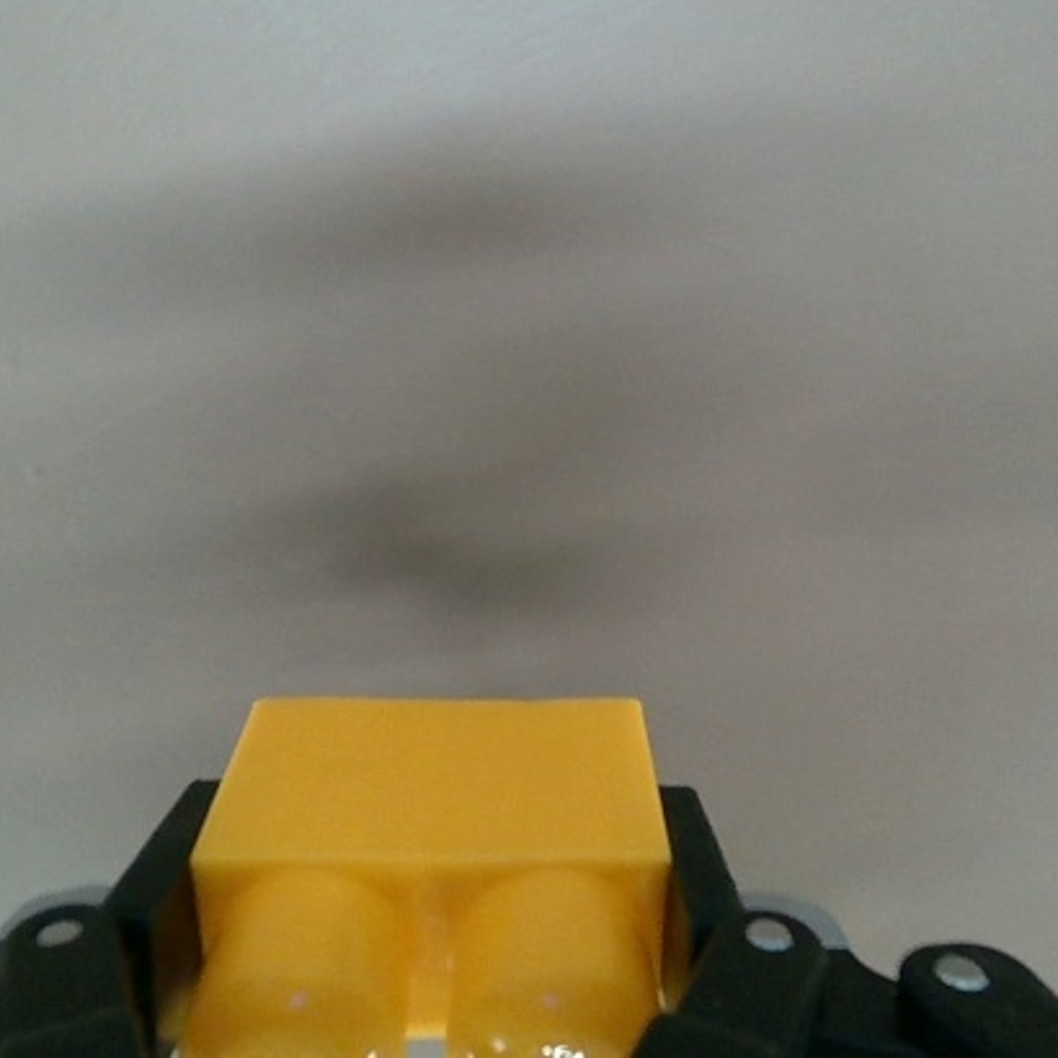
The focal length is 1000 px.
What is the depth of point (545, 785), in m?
0.13
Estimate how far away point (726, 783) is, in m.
0.32
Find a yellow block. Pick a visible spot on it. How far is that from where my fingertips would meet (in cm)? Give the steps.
Where the fingertips would meet: at (443, 828), depth ~ 16.4 cm
Yellow block: at (421, 865), depth ~ 12.1 cm
Forward = object depth - fingertip depth = 12.1 - 16.4 = -4.3 cm
Right of the fingertips ~ 0.0 cm
Down from the fingertips ~ -1.2 cm
Straight-line distance = sqrt(forward**2 + right**2 + down**2) = sqrt((-4.3)**2 + 0.0**2 + (-1.2)**2) = 4.5 cm
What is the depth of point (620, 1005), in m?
0.11
